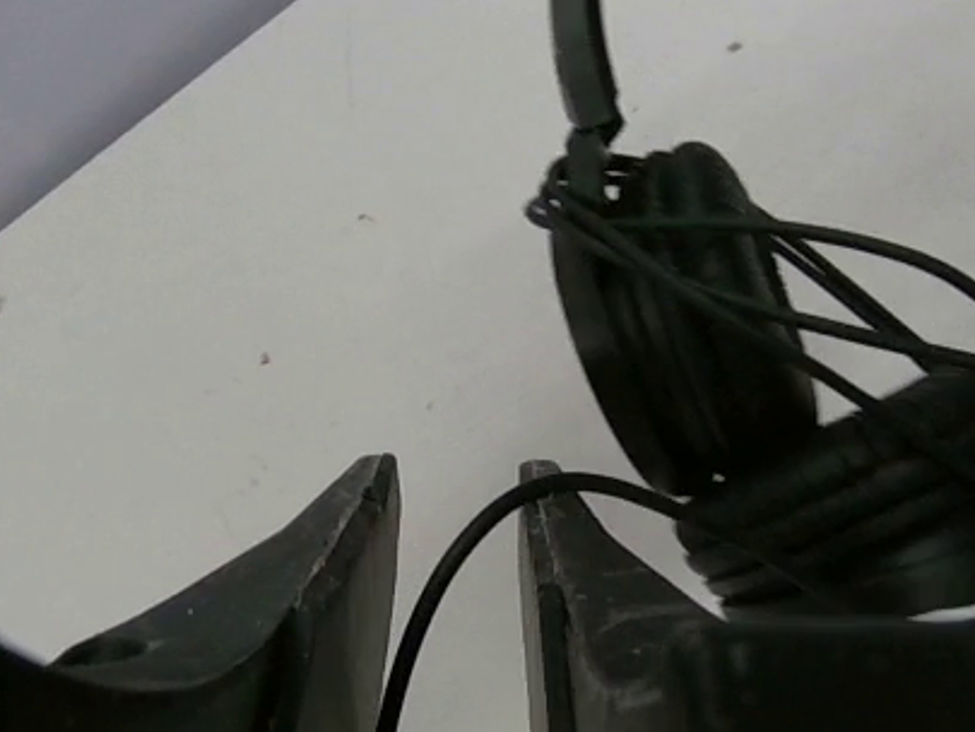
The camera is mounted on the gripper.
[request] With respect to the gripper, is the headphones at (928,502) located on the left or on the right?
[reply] Right.
